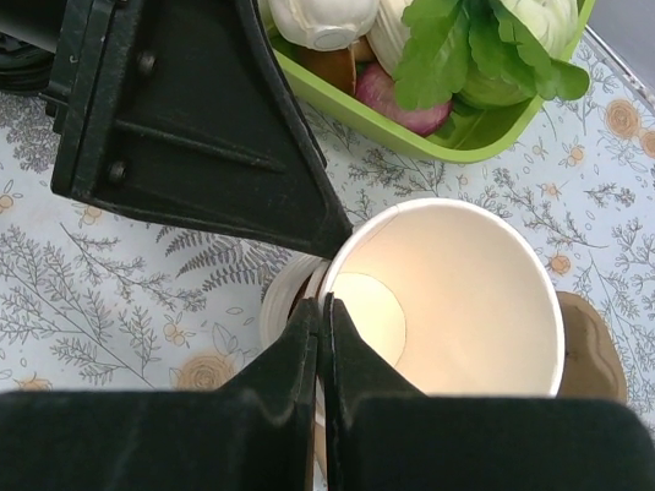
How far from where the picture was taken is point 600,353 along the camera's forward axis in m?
0.33

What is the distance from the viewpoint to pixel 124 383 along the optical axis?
34.9 centimetres

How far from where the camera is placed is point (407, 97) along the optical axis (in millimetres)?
303

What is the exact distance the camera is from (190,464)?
0.03 metres

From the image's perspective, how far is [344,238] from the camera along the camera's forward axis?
156mm

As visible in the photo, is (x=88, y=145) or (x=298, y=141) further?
(x=298, y=141)

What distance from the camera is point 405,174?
1.355 ft

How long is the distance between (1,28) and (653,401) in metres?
0.54

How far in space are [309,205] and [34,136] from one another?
305 millimetres

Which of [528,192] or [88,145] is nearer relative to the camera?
[88,145]

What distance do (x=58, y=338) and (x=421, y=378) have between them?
0.896 ft

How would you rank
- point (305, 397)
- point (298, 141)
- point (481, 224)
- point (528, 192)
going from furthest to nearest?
point (528, 192)
point (481, 224)
point (298, 141)
point (305, 397)

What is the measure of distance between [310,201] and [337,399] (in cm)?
8.4

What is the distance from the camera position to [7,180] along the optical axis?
349 mm

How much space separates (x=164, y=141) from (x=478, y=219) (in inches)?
4.11

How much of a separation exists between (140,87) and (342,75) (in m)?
0.24

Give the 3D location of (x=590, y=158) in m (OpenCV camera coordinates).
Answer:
(0.250, -0.082, 0.453)

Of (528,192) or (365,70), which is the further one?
(528,192)

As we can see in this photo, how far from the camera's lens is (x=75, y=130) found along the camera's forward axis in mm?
115

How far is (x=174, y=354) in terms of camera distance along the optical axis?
1.176ft

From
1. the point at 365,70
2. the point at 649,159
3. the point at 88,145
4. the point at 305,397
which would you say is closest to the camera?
the point at 305,397

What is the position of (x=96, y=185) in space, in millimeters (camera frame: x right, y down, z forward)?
(-59, -15, 122)

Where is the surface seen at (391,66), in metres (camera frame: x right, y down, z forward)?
(0.044, -0.124, 0.334)
